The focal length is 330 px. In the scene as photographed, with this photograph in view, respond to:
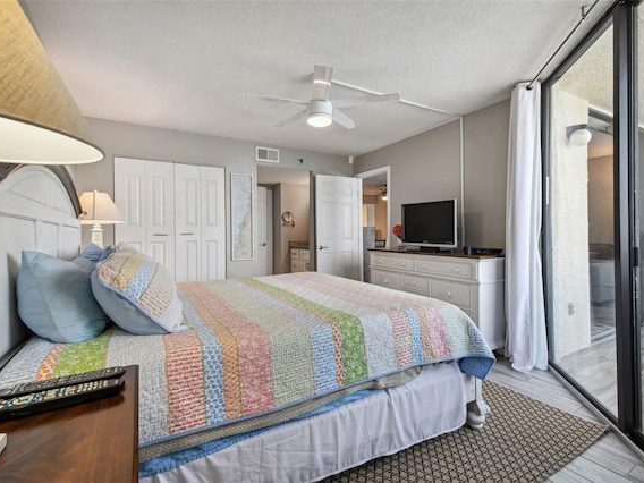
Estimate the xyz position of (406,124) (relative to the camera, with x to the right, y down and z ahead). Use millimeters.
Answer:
(1030, -1422, 3962)

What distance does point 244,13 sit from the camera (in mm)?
1982

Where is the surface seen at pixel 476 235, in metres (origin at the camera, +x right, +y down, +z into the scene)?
(1.72, -0.07, 3.59)

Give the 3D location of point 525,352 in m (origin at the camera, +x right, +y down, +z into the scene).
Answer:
(1.72, 0.93, 2.72)

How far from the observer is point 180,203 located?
4.28 metres

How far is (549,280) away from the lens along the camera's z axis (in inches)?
111

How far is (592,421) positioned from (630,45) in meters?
2.16

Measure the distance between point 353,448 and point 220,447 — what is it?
62 centimetres

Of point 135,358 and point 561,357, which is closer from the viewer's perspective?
point 135,358

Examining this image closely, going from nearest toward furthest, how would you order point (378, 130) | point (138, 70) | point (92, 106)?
point (138, 70), point (92, 106), point (378, 130)

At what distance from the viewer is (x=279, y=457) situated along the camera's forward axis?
4.47 ft

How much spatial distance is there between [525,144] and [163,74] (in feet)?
10.0

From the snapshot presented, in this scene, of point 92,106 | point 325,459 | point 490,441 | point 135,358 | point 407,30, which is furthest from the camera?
point 92,106

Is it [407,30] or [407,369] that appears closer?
[407,369]

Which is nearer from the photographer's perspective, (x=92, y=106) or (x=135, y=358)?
(x=135, y=358)

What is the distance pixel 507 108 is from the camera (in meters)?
3.18

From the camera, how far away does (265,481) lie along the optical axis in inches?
53.0

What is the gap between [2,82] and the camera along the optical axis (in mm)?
416

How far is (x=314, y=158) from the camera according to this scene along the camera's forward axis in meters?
5.29

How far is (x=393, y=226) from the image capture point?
4819mm

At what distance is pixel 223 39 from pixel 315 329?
201 cm

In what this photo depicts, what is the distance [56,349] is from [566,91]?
362cm

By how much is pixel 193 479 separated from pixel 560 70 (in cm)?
347
